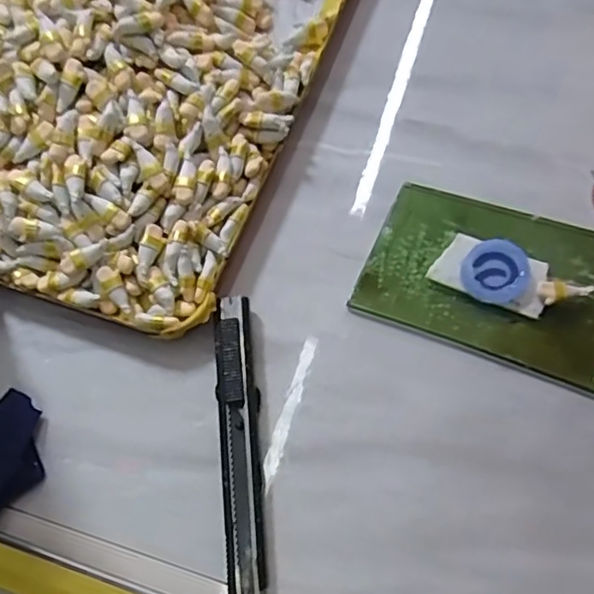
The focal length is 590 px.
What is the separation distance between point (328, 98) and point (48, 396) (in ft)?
0.62

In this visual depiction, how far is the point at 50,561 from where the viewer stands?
197 millimetres

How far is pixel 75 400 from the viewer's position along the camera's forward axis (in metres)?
0.24

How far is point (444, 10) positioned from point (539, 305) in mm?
163

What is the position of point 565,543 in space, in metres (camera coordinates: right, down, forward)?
(0.100, 0.092, 0.208)

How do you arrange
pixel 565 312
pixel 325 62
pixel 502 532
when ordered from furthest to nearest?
pixel 325 62 → pixel 565 312 → pixel 502 532

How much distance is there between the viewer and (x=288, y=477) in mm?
225

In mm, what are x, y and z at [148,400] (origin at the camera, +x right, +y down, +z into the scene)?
(-63, 45, 242)

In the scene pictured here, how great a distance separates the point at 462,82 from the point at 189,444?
20.9 centimetres

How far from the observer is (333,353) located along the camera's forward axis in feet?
0.81

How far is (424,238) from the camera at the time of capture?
25.9cm

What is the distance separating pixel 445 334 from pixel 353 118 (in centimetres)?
11.5

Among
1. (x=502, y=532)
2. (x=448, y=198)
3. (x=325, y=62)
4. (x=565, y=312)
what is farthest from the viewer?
(x=325, y=62)

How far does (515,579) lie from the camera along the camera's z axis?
8.08 inches

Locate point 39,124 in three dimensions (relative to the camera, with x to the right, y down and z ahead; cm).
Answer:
(-10.8, -7.0, 25.8)

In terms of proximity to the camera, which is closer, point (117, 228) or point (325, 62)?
point (117, 228)

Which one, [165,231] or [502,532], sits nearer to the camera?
[502,532]

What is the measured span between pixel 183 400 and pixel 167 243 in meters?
0.07

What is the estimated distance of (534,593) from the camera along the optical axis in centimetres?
20.3

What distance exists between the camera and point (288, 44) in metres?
0.30

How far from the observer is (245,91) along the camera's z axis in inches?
10.98

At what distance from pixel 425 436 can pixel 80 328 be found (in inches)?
6.10

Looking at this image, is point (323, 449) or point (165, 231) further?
point (165, 231)
